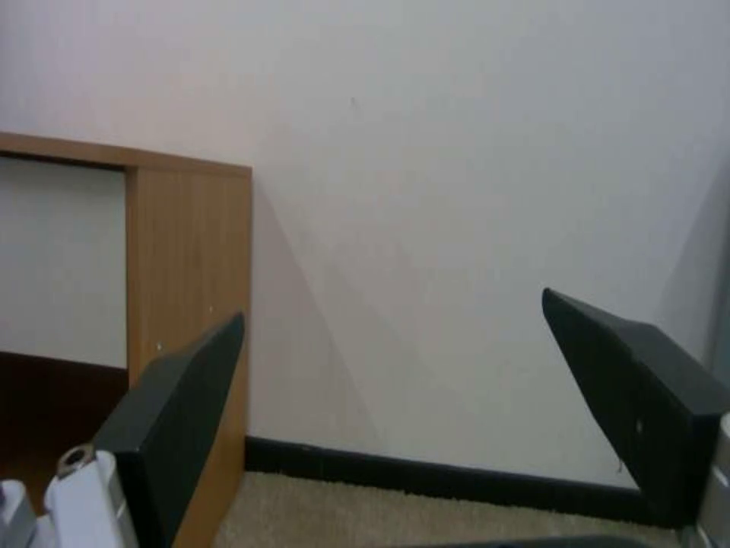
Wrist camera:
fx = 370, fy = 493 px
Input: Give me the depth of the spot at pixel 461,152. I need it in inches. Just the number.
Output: 25.1
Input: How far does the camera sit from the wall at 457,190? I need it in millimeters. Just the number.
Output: 646
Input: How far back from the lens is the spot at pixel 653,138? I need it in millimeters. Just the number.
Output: 617
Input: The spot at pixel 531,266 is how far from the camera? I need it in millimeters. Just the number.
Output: 656
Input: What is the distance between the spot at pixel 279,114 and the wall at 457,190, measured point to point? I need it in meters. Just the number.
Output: 0.327
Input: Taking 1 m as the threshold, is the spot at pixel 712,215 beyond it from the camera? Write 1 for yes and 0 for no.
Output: 0
